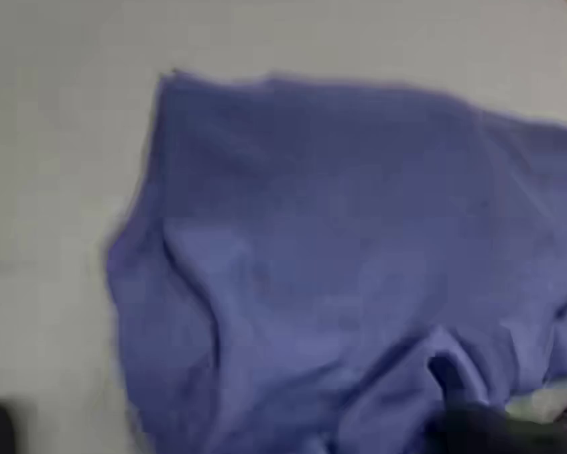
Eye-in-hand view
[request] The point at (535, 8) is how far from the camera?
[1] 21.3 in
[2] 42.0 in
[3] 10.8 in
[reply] 1
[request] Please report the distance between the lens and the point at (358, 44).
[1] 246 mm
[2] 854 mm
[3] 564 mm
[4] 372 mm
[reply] 1
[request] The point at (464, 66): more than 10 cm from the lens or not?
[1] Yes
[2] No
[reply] 1
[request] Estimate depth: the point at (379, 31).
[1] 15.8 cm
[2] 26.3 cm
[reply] 2
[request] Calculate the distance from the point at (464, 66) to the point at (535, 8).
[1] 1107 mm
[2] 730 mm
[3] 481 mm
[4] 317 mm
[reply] 3
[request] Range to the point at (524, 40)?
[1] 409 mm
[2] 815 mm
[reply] 1
